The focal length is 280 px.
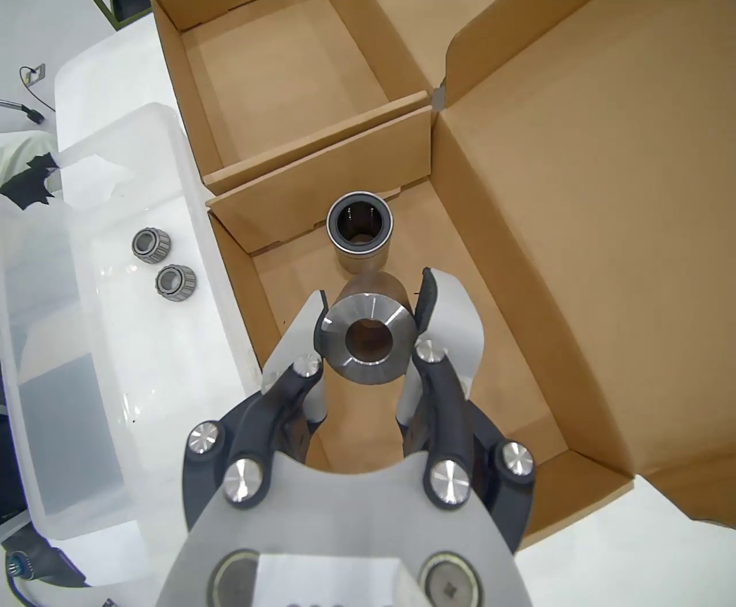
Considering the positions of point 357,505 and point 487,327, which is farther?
point 487,327

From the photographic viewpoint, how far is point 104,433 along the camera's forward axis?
0.888ft

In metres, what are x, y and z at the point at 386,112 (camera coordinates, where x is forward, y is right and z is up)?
(0.224, 0.022, 0.151)

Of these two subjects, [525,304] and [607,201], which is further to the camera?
[525,304]

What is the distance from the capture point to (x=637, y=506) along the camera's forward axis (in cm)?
21.5

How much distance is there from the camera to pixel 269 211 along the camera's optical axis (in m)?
0.244

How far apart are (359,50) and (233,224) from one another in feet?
0.863

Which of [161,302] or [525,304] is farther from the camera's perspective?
[161,302]

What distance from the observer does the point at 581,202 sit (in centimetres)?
17.1

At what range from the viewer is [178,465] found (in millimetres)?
259

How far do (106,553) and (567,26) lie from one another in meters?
0.610

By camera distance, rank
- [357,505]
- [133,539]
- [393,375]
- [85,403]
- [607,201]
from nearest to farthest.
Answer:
[357,505] < [393,375] < [607,201] < [133,539] < [85,403]

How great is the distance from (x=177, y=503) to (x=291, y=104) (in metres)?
0.434

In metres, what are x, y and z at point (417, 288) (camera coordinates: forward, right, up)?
(0.264, 0.055, 0.004)

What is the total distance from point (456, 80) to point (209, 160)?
0.754 ft

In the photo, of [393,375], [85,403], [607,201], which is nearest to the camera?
[393,375]

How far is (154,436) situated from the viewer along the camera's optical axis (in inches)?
10.42

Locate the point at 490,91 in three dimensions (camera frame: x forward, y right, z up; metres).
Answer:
(0.197, 0.099, 0.152)

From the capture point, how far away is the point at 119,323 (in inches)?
11.33

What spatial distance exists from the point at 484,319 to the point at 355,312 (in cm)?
18.7

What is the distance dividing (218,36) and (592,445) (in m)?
0.597

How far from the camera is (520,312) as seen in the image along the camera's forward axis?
226mm

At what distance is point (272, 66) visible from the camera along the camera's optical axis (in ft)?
1.046
